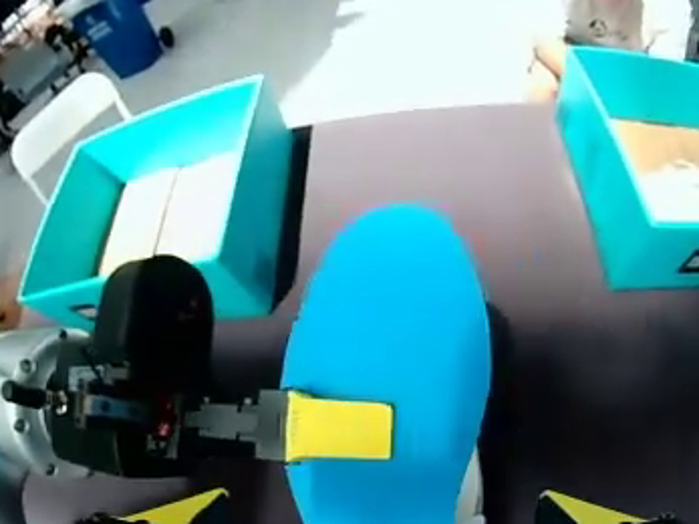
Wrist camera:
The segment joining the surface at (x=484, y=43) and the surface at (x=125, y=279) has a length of 2212 mm.
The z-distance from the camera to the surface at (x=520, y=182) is 533 mm.
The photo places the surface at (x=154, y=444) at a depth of 157 mm.
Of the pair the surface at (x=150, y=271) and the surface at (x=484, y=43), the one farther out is the surface at (x=484, y=43).
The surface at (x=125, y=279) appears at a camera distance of 186 mm.
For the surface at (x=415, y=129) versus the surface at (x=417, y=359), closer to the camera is the surface at (x=417, y=359).
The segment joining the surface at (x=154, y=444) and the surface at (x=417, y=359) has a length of 119 mm.
